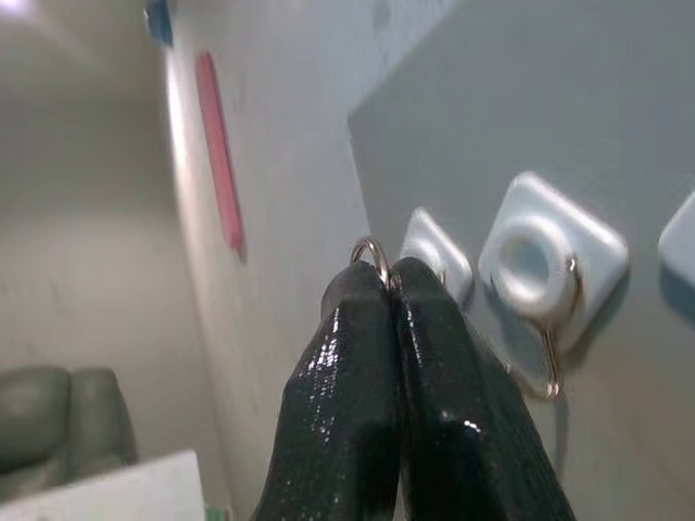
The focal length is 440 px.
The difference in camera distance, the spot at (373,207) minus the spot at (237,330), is -0.574 m.
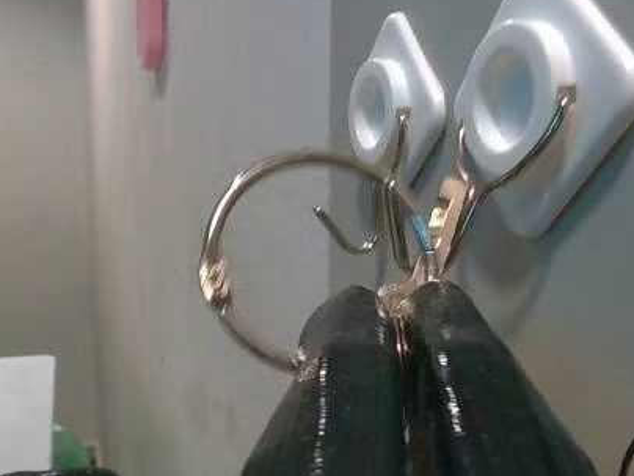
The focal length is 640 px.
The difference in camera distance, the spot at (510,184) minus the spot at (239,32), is -0.216 m.
